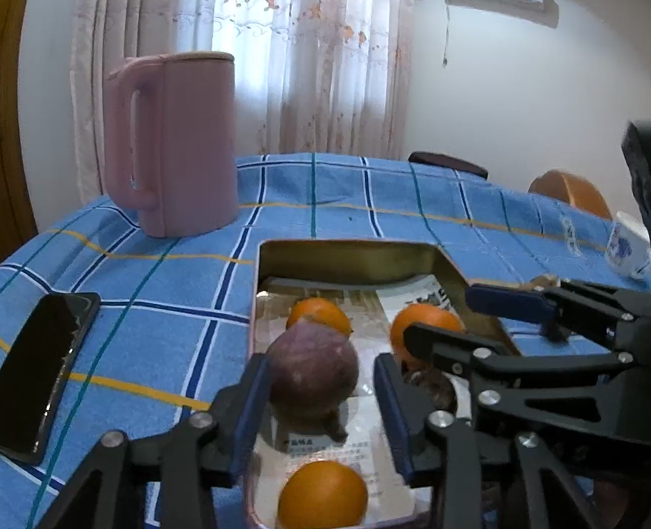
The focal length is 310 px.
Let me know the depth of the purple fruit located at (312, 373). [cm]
12.6

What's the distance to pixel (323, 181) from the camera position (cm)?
43.8

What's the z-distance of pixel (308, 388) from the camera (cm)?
12.4

